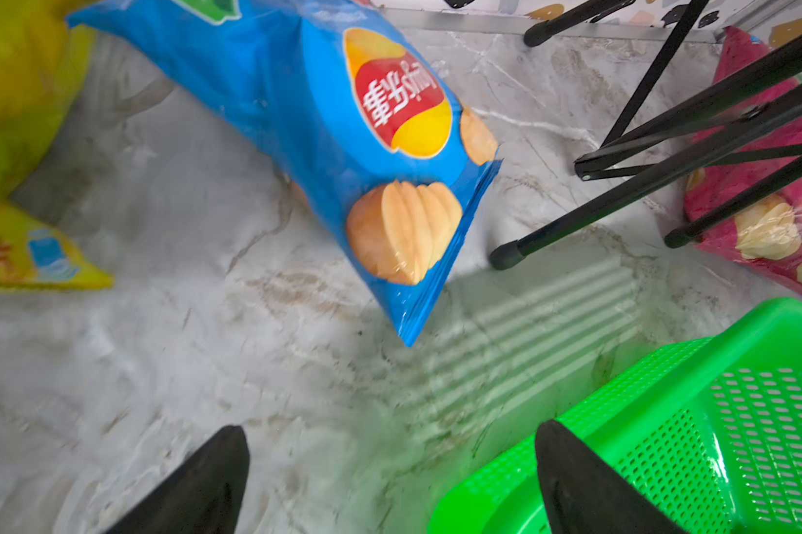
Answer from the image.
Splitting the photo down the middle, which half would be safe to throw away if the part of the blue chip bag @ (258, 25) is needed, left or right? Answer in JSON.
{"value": "right"}
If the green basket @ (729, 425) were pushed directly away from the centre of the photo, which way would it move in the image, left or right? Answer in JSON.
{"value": "right"}
